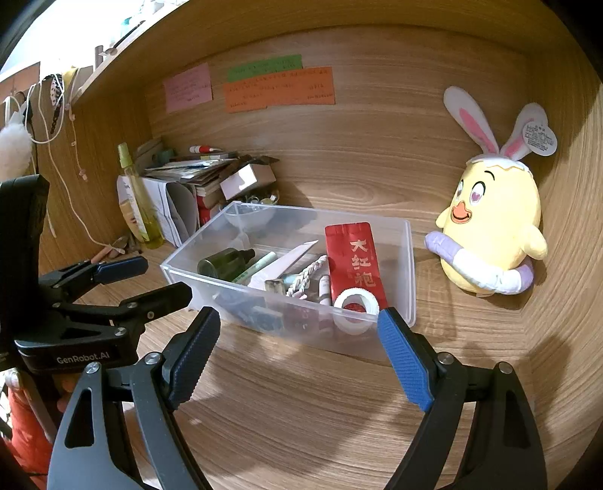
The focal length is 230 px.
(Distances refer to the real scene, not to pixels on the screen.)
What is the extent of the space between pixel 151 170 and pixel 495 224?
1.871 feet

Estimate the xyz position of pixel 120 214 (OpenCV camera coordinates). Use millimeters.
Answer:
(-425, -85, 436)

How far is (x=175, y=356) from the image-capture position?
7.2 centimetres

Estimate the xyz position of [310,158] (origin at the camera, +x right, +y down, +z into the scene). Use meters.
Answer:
(0.023, -0.158, 0.378)

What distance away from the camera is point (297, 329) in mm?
211

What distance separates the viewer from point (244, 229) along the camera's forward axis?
14.64 inches

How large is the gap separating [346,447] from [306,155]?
15.97 inches

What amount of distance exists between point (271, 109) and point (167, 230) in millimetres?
293

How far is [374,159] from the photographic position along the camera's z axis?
337mm

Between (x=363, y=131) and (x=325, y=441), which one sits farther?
(x=363, y=131)

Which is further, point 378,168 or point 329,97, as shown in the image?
point 378,168

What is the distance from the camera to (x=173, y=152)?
471mm

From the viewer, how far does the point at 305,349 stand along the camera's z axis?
225mm

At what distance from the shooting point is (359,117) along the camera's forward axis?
306 mm

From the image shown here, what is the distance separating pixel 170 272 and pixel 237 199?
204 millimetres

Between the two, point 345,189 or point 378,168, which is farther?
point 345,189

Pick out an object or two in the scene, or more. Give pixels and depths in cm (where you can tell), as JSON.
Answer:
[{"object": "red packet", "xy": [352, 260], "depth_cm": 24.9}, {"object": "clear plastic bin", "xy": [409, 271]}, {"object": "dark green bottle", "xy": [222, 260], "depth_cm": 28.0}, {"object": "white tape roll", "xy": [356, 303], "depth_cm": 20.7}]

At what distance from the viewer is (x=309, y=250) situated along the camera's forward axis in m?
0.346
